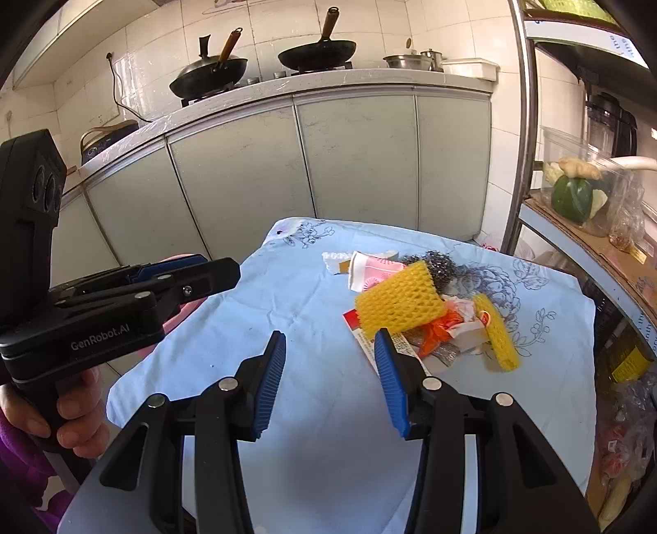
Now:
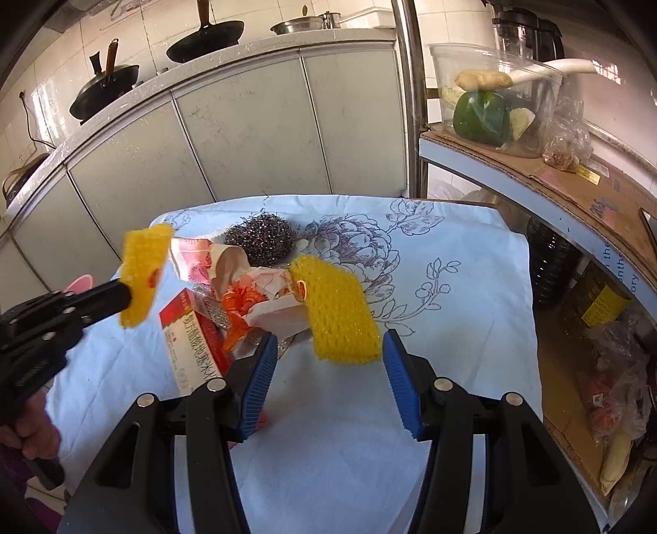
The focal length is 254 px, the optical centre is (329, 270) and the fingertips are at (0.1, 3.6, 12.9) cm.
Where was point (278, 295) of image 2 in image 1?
[472, 319]
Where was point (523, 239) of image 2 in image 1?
[593, 303]
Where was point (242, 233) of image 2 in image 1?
[431, 265]
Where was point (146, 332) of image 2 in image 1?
[306, 331]
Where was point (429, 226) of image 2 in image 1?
[541, 285]
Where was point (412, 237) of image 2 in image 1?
[529, 291]
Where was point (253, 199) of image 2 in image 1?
[398, 230]
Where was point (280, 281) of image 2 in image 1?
[472, 309]
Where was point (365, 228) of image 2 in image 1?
[500, 278]
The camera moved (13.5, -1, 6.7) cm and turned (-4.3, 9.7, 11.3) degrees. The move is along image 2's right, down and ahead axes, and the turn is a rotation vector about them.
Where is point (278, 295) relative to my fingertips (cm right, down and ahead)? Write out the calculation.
In image 1: (472, 319)
Lens distortion: too large to triangulate
Depth ≈ 16.0 cm
Right of the camera = (x - centre x) × depth / focal length = (278 - 329) × 16.0 / 254 = -3.2 cm
Down from the camera = (y - centre y) × depth / focal length = (295 - 270) × 16.0 / 254 = 1.6 cm
Offset = (right, down, depth) - fingertips = (-3.2, 1.6, 16.0) - (0.1, 3.6, 12.9) = (-3.3, -2.0, 3.1) cm
Would the fingertips close on that exact spot? no
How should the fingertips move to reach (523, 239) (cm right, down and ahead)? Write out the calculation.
In image 1: (593, 303)
Lens distortion: too large to triangulate
Depth ≈ 18.0 cm
Right of the camera ≈ 17.8 cm
Down from the camera ≈ -2.9 cm
Offset = (right, down, depth) - fingertips = (17.8, -2.9, 18.0) - (0.1, 3.6, 12.9) = (17.7, -6.5, 5.1) cm
Would the fingertips close on that exact spot? no
